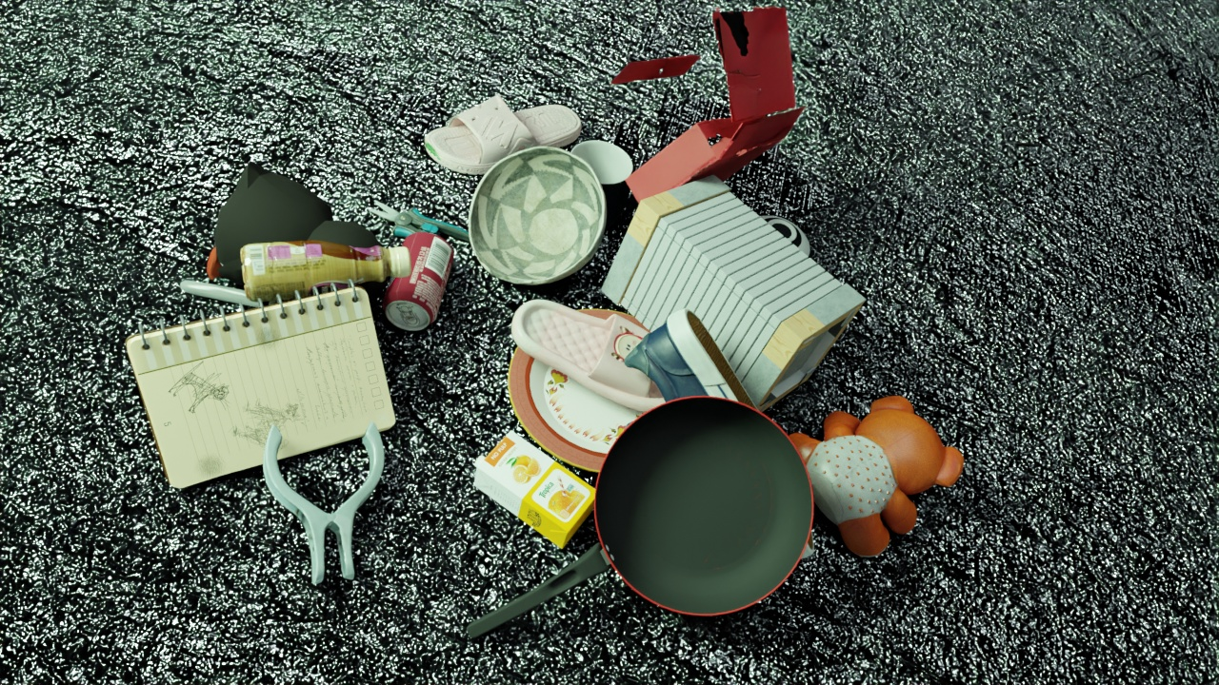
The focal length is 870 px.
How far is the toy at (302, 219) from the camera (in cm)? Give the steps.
Opposite edges: (213, 241), (378, 241)
True size parallel to the image plane ≈ 18.6 cm
Apparent size = 378 - 213 = 165 px
Depth = focal length * true size / apparent size = 870 * 18.6 / 165 = 98.1 cm
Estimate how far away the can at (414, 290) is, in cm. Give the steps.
Opposite edges: (432, 234), (403, 330)
True size parallel to the image plane ≈ 11.9 cm
Apparent size = sqrt((432 - 403)^2 + (330 - 234)^2) = 100 px
Depth = focal length * true size / apparent size = 870 * 11.9 / 100 = 103.5 cm
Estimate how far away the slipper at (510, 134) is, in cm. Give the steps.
Opposite edges: (429, 156), (569, 109)
True size parallel to the image plane ≈ 20.9 cm
Apparent size = sqrt((569 - 429)^2 + (156 - 109)^2) = 148 px
Depth = focal length * true size / apparent size = 870 * 20.9 / 148 = 122.9 cm
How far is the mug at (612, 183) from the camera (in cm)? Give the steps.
Opposite edges: (580, 142), (618, 223)
True size parallel to the image plane ≈ 11.9 cm
Apparent size = sqrt((618 - 580)^2 + (223 - 142)^2) = 89 px
Depth = focal length * true size / apparent size = 870 * 11.9 / 89 = 116.3 cm
